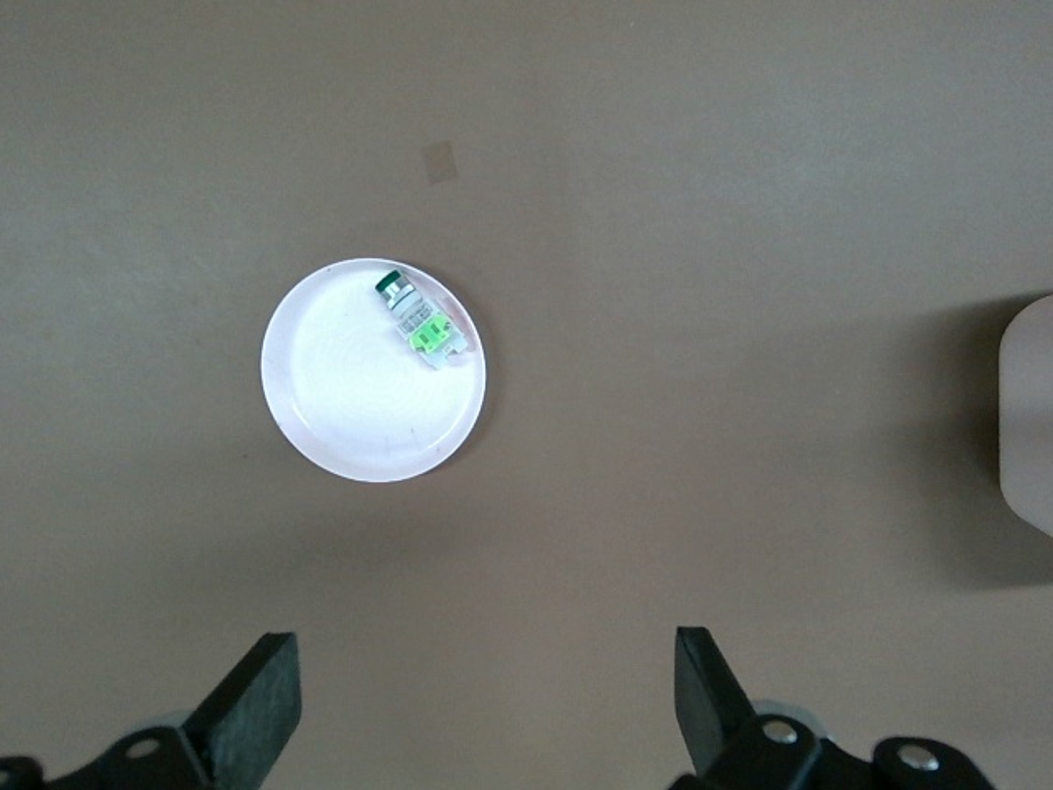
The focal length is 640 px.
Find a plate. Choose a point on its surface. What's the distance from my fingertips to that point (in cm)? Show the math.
Where the fingertips would meet: at (491, 643), depth ~ 16.4 cm
Plate: at (356, 402), depth ~ 54.3 cm
Forward = object depth - fingertip depth = 54.3 - 16.4 = 37.9 cm
Right of the fingertips ~ -13.9 cm
Down from the fingertips ~ -6.2 cm
Total distance = sqrt(forward**2 + right**2 + down**2) = sqrt(37.9**2 + (-13.9)**2 + (-6.2)**2) = 40.8 cm
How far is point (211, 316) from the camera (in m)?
0.536
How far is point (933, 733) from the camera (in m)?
0.585
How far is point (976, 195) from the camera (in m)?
0.503
